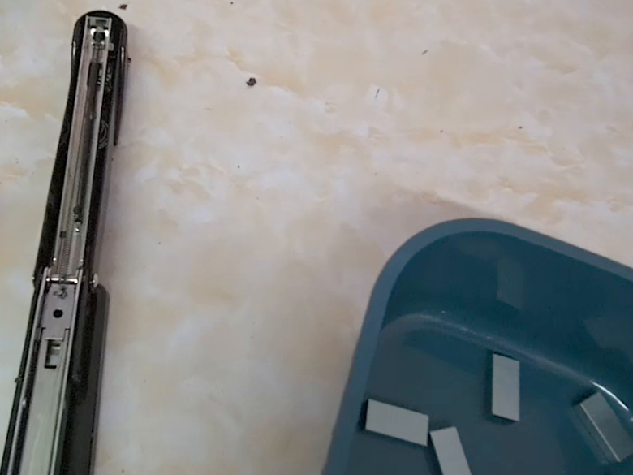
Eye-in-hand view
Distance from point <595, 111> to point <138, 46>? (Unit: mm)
279mm.
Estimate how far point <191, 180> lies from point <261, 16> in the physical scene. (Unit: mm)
121mm.
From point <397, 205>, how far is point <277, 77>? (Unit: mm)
98mm.
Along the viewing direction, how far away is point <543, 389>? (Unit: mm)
268mm.
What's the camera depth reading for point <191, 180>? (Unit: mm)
276mm.
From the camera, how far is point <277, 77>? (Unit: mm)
319mm.
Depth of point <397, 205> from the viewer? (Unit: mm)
299mm.
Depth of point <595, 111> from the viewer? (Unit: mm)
366mm.
